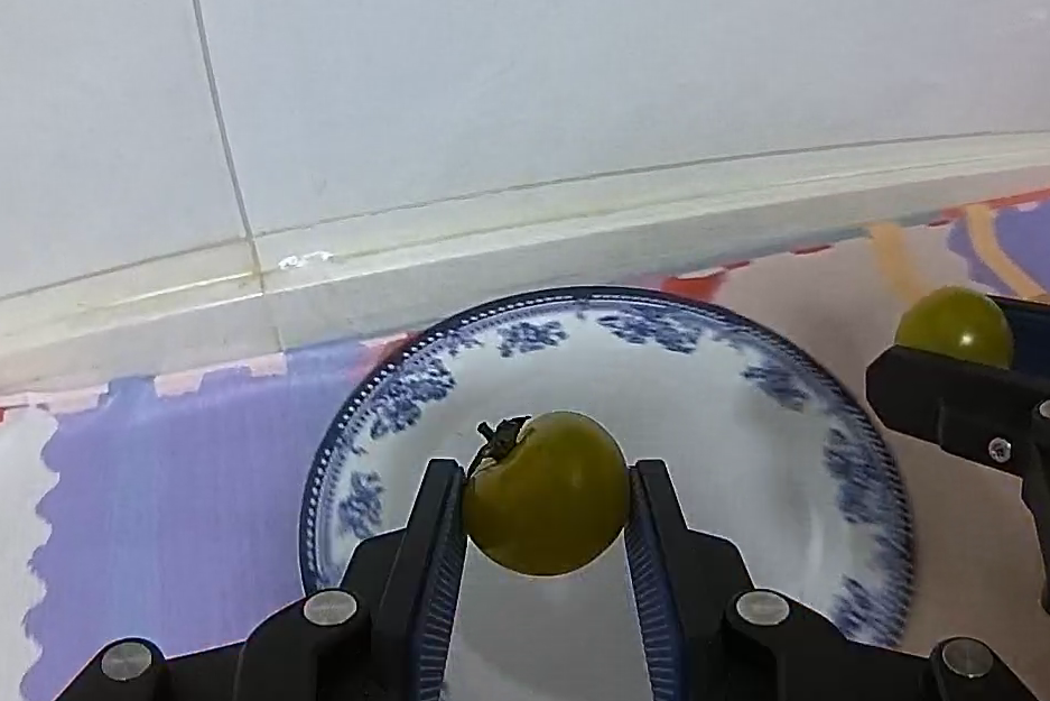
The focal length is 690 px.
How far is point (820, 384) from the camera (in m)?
0.270
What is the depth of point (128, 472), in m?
0.240
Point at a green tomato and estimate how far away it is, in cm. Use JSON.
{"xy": [548, 510], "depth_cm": 10.5}
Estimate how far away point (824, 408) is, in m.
0.262
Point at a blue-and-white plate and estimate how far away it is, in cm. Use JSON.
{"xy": [845, 474], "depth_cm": 24.0}
